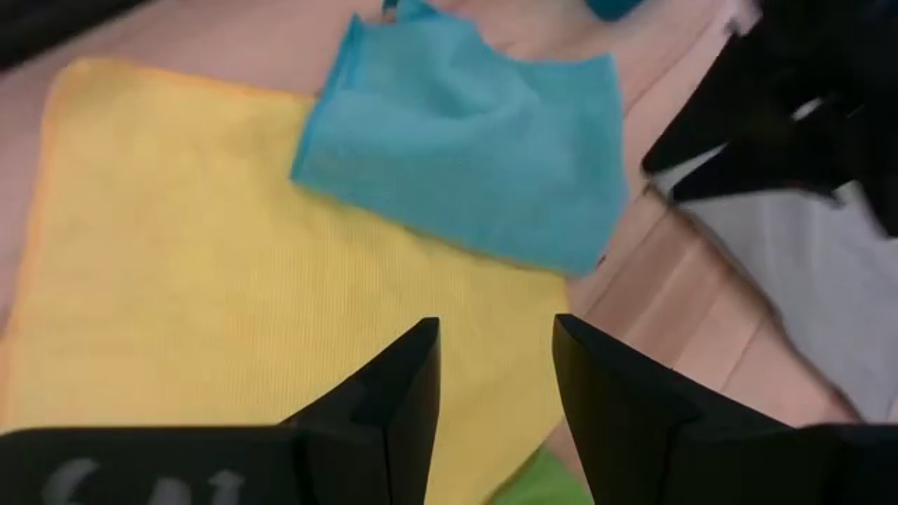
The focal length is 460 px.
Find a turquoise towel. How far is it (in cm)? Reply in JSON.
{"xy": [463, 139], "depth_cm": 25.8}
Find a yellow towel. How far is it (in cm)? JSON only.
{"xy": [219, 288], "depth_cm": 24.5}
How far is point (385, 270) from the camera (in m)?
0.276
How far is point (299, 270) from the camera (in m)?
0.260
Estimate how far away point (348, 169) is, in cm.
24.7
